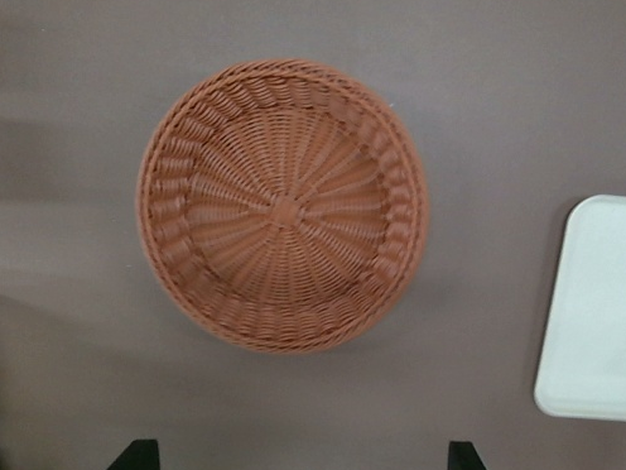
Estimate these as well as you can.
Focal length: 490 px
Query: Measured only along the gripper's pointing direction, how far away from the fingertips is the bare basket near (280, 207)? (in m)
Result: Close to 0.383 metres.
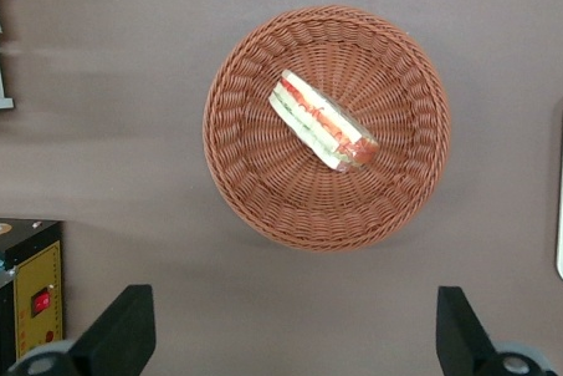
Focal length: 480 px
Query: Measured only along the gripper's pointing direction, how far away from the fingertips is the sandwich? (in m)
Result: Close to 0.365 metres.
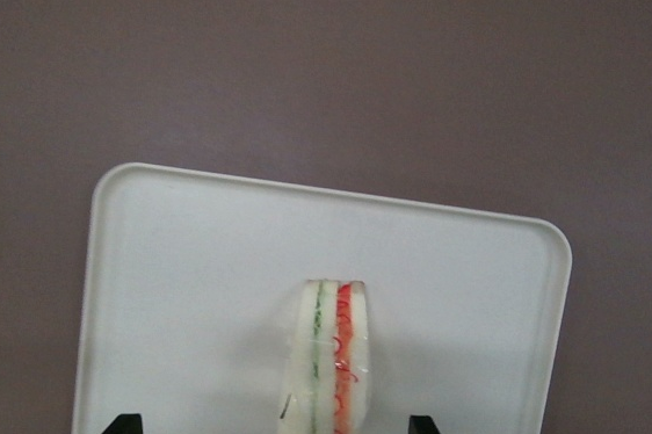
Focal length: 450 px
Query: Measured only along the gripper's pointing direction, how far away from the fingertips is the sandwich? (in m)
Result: Close to 0.127 metres.
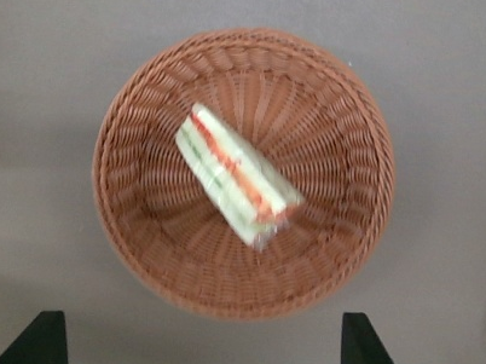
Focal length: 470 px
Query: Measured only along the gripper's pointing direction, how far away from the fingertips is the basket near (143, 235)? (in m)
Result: Close to 0.325 metres.
